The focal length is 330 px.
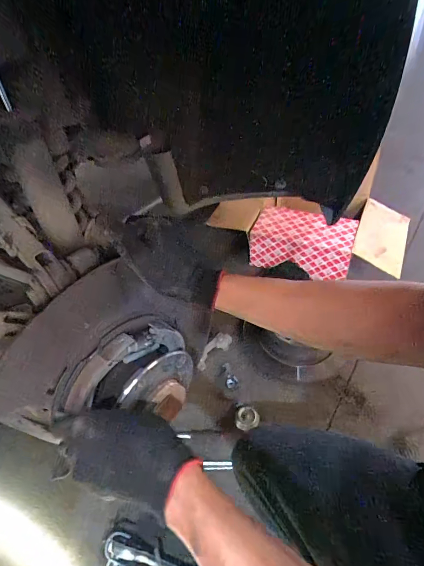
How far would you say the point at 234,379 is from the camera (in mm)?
821

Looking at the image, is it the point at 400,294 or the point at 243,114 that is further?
the point at 243,114

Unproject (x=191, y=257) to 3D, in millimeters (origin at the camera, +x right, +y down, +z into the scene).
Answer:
(-68, -86, 1096)

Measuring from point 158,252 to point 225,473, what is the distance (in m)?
0.681

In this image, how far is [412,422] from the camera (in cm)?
74.1

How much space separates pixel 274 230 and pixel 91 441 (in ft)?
2.793

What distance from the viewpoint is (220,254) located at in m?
1.091

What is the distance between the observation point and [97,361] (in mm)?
369

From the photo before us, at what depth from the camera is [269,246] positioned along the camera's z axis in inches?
40.98

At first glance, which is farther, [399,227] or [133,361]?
[399,227]

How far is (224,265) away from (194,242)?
13.7 centimetres

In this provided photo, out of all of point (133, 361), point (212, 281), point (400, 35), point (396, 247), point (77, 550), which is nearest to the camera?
point (400, 35)

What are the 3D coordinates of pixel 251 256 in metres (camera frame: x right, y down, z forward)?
(0.131, -0.088, 1.099)

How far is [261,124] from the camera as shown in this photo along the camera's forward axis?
387 millimetres

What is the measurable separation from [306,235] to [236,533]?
86.7 cm

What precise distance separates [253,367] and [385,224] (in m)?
0.623

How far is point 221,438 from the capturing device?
28.69 inches

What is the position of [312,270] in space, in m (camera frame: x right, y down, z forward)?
(0.317, -0.038, 1.037)

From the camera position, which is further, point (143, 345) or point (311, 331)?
point (143, 345)

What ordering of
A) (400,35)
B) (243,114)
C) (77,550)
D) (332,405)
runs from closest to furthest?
1. (400,35)
2. (243,114)
3. (77,550)
4. (332,405)

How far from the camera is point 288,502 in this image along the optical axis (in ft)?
1.463

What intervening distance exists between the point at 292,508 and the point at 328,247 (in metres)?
0.701

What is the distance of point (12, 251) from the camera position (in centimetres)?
39.2
